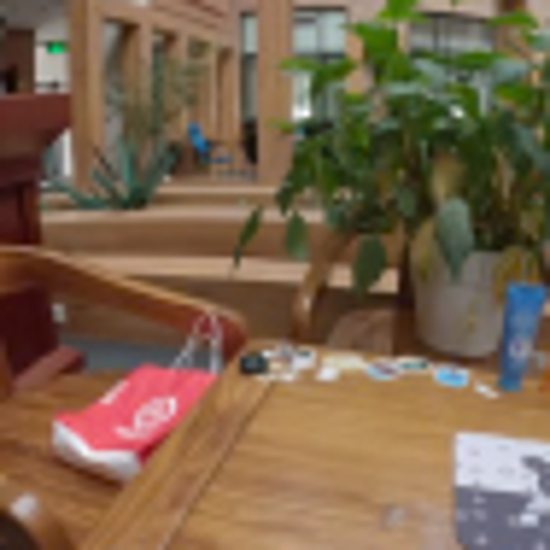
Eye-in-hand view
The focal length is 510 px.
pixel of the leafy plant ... (447, 143)
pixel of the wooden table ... (301, 535)
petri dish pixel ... no petri dish visible
